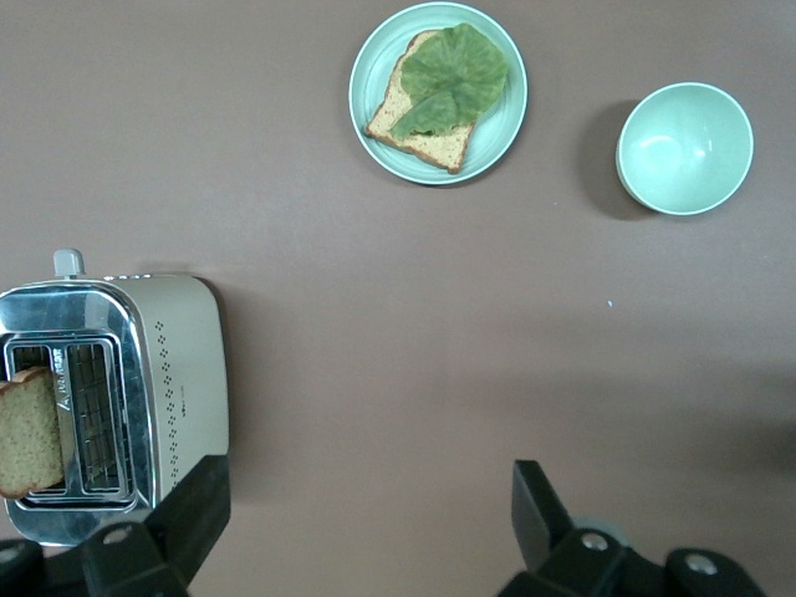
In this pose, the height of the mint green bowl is 4.3 cm.
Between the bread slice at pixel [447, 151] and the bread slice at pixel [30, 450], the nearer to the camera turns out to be the bread slice at pixel [30, 450].
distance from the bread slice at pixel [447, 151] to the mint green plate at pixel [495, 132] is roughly 6.1 cm
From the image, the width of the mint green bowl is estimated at 13.8 cm.
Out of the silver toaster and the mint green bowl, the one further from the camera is the mint green bowl.
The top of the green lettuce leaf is 3.6 cm above the table.
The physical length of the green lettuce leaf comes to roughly 14.8 cm.
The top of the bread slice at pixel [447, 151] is 2.2 cm above the table.
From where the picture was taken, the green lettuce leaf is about 53.2 cm away.
